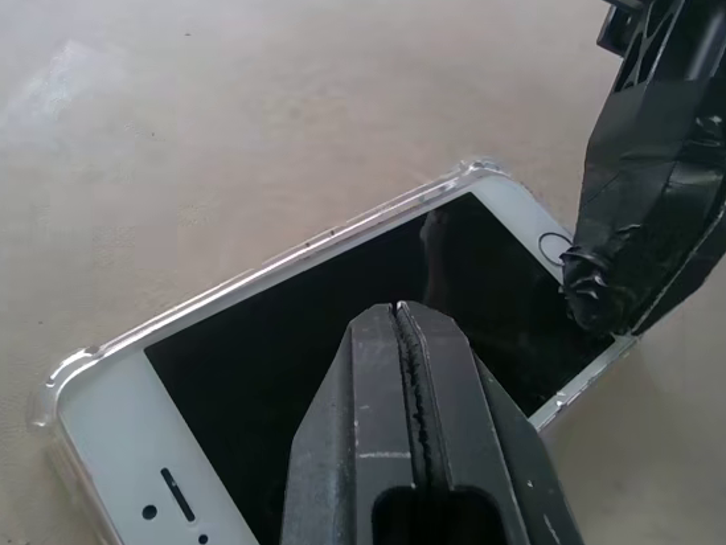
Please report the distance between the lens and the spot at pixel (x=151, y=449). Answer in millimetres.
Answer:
92 millimetres
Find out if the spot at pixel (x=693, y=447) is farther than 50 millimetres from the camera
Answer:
Yes
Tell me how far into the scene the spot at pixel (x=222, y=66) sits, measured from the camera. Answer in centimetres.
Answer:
16.8 centimetres
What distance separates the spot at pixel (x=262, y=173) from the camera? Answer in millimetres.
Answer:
144 millimetres
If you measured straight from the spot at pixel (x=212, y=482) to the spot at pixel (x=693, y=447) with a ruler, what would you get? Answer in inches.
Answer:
4.1 inches
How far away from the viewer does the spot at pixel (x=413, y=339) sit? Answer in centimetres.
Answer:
7.8 centimetres
